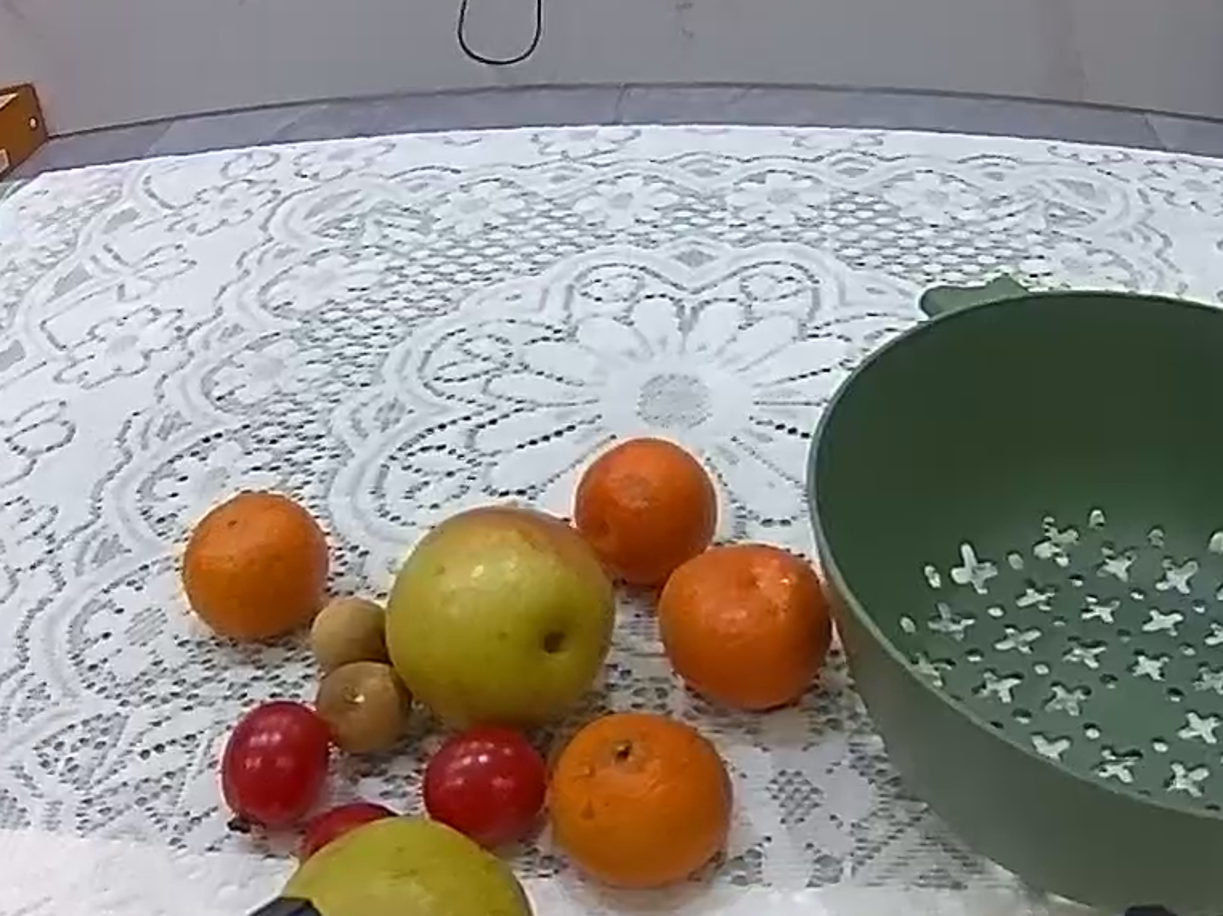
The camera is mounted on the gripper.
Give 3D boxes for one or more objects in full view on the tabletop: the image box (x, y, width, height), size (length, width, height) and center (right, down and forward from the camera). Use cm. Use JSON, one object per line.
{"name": "red-green apple", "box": [387, 507, 228, 221], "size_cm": [5.9, 4.3, 5.6], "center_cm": [-2.8, 5.3, 32.0]}
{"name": "red cherry tomato", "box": [220, 701, 112, 128], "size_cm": [3.2, 2.5, 2.6], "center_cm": [-9.0, 8.5, 31.2]}

